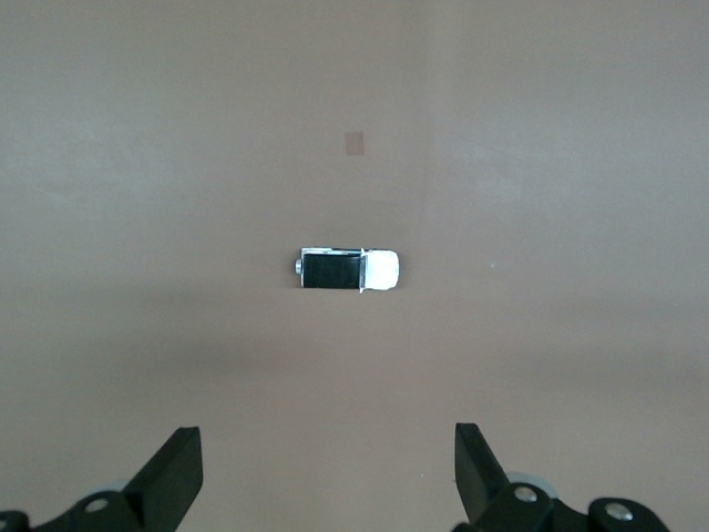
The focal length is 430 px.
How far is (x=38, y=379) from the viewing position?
59.1 centimetres

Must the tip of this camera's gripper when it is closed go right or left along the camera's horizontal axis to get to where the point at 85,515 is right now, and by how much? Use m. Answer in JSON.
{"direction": "left", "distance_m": 0.054}

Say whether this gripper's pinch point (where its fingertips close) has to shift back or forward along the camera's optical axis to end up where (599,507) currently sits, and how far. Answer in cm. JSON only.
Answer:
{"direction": "back", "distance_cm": 6.7}

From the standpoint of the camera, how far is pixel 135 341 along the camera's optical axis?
0.587 metres

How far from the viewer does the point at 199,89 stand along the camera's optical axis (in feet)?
1.791

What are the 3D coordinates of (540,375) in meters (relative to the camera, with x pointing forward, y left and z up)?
(0.602, -0.256, -0.147)

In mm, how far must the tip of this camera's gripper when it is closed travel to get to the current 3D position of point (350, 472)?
507

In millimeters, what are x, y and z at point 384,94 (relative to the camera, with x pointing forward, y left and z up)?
(550, -35, 226)

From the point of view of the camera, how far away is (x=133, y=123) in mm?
550

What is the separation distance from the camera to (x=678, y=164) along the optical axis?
56.6 cm

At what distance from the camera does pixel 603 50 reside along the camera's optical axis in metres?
0.546

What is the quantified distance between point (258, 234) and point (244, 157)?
3.97 inches

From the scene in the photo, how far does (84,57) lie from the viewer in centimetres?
53.9

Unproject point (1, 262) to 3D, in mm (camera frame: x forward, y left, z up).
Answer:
(571, 478, 12)

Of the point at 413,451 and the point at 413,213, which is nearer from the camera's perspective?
the point at 413,213

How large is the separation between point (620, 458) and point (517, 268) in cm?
32.3

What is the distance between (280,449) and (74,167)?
472 mm

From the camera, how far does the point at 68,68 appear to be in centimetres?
54.0

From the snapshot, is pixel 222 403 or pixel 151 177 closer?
pixel 151 177

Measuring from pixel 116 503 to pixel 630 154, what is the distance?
0.658 meters

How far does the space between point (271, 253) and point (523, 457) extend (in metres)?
0.462

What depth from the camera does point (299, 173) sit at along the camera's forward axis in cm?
56.2

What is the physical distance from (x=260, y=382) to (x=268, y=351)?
46 millimetres

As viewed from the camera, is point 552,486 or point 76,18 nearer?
point 76,18

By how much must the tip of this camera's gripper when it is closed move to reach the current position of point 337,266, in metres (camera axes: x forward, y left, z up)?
(0.367, 0.015, 0.067)
